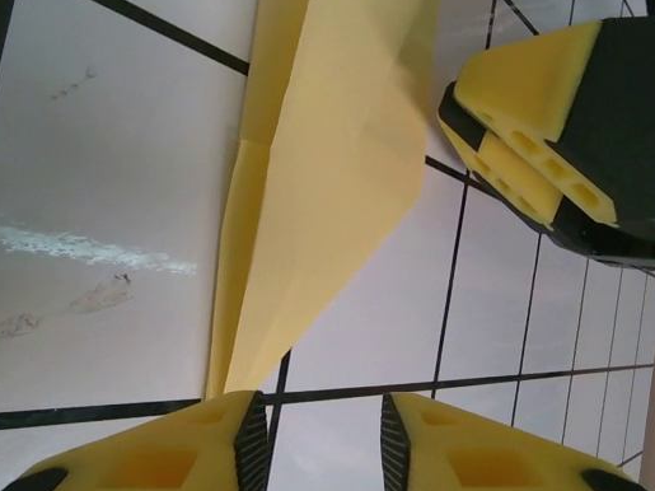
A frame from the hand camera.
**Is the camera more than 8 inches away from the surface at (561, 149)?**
Nope

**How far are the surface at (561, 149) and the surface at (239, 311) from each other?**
Roughly 4.1 inches

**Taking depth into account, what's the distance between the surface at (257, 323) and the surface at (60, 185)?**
Roughly 2.8 inches

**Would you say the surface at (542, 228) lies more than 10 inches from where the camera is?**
Nope

